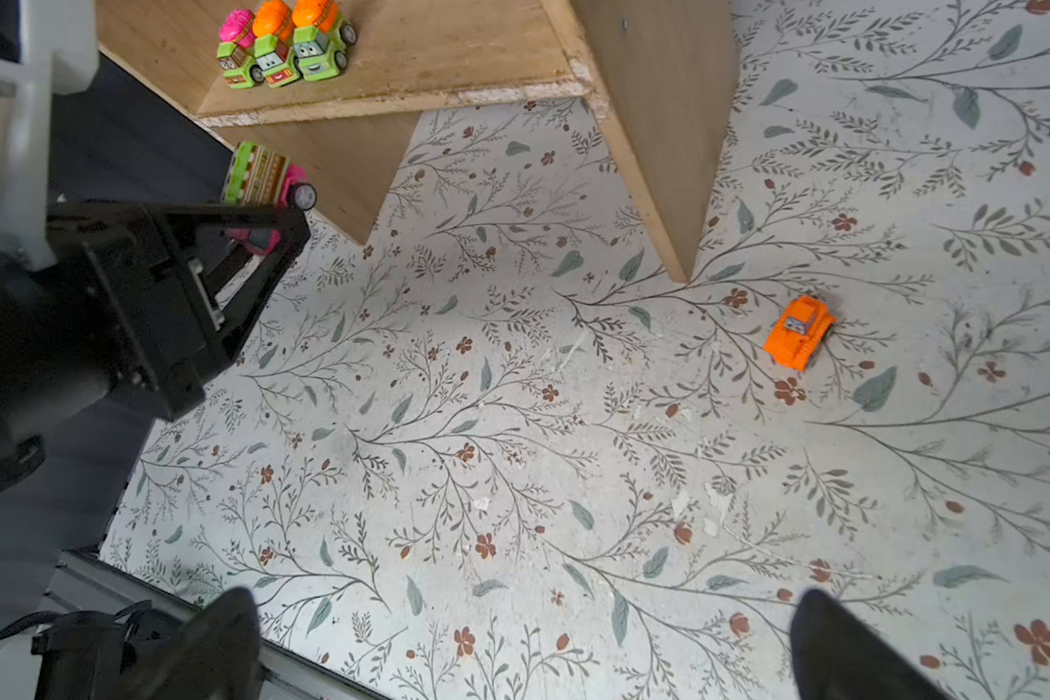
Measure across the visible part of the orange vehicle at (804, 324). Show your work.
True size ≈ 4.6 cm
Edges: (779, 363), (820, 301)
Size in the image = √((820 − 779)² + (363 − 301)²) = 74 px
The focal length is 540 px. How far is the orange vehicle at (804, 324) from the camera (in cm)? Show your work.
Depth = focal length × true size ÷ size in the image = 540 × 4.6 ÷ 74 = 33.6 cm
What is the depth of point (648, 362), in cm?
42.1
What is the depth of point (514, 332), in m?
0.49
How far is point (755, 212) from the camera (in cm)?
42.8
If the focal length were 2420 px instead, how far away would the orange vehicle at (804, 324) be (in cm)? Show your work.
Depth = focal length × true size ÷ size in the image = 2420 × 4.6 ÷ 74 = 150.4 cm
